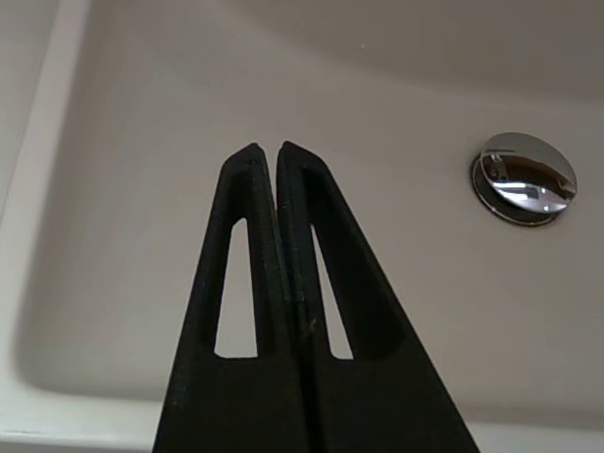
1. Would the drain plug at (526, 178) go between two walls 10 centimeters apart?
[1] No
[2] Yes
2
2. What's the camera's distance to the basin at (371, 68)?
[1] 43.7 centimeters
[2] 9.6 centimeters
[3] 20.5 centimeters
1
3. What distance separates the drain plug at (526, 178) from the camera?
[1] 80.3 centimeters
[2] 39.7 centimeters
2
